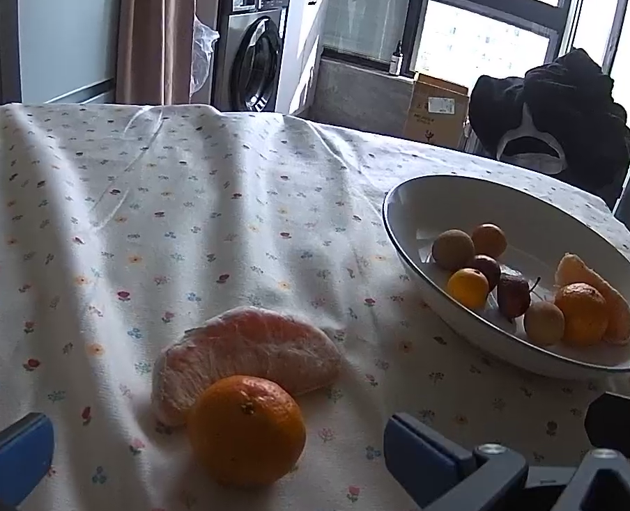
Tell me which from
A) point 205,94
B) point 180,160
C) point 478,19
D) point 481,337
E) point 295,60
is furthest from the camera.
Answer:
point 478,19

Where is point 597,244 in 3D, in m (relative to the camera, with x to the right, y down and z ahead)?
(0.223, -0.013, 0.363)

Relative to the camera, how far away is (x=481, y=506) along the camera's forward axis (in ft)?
0.246

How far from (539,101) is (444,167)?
821 mm

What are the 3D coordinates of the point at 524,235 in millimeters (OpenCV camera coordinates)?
(164, -17, 381)

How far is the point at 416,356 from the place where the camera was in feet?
0.864

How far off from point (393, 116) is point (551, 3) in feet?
3.690

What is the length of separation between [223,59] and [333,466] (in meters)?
1.619

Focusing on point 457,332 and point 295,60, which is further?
point 295,60

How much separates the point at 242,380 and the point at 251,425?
0.018 m

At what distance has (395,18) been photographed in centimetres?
266.6

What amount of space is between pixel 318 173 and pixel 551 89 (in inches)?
38.59

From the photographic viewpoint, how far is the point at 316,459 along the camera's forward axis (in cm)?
20.0

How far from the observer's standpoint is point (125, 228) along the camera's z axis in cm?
31.0

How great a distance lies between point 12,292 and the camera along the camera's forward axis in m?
0.238

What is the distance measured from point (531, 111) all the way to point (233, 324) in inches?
46.32

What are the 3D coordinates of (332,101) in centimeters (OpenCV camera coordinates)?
(11.9, -86.7, 285.4)

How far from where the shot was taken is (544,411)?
0.810 feet

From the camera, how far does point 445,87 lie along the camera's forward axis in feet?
7.943

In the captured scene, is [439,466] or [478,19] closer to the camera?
[439,466]

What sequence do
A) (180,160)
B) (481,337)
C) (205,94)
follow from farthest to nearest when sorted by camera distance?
(205,94) → (180,160) → (481,337)

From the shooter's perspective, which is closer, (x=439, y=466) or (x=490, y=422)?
(x=439, y=466)

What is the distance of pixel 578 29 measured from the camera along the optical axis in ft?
7.086
